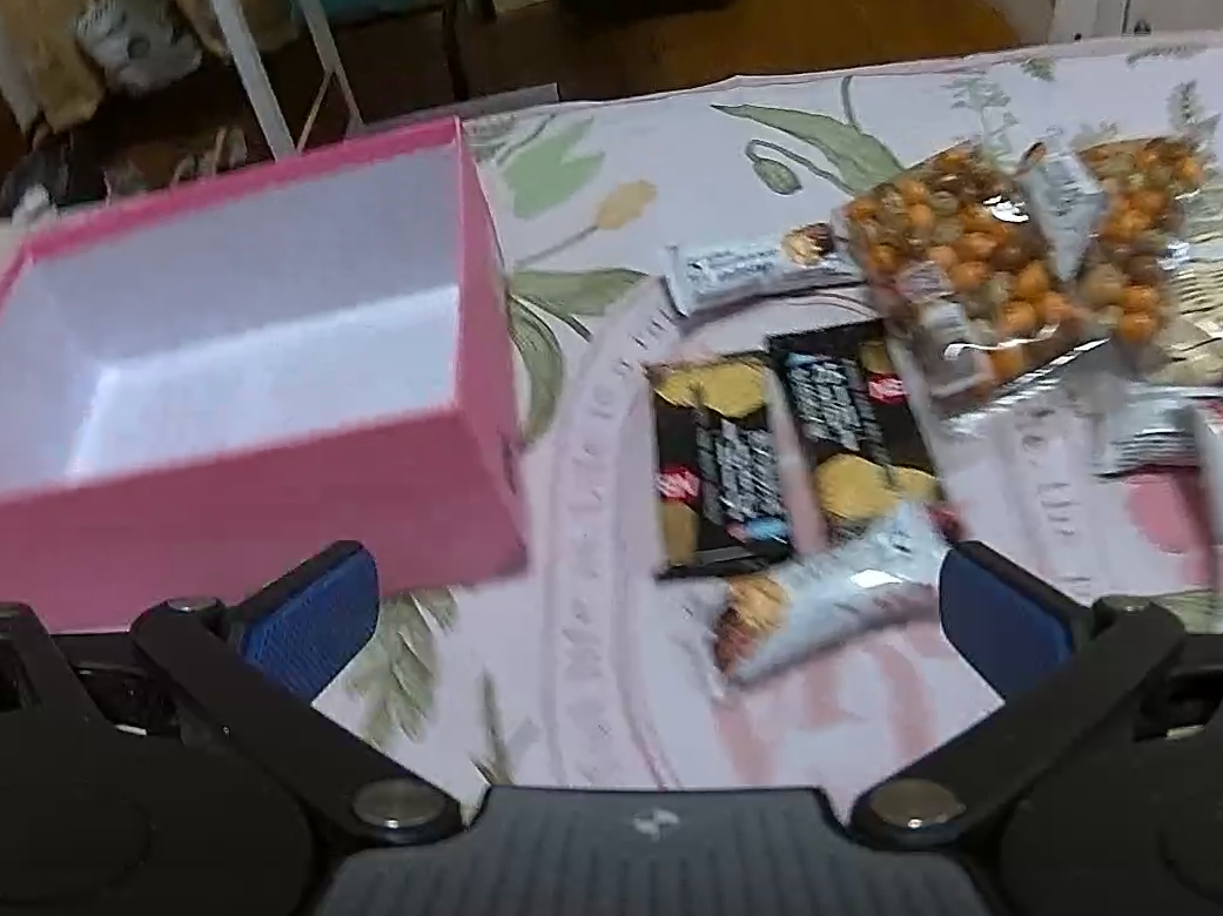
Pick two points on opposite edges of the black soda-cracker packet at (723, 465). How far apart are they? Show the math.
Physical size ≈ 5.2 cm
Edges: (657, 472), (777, 460)
Apparent size = √((777 - 657)² + (472 - 460)²) = 121 px
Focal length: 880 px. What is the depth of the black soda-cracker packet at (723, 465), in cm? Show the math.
Depth = focal length · physical size / apparent size = 880 · 5.2 / 121 = 37.8 cm
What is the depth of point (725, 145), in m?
0.565
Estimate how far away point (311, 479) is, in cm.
29.8
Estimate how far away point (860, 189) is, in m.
0.510
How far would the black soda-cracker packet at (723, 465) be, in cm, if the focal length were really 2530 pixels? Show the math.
Depth = focal length · physical size / apparent size = 2530 · 5.2 / 121 = 108.7 cm
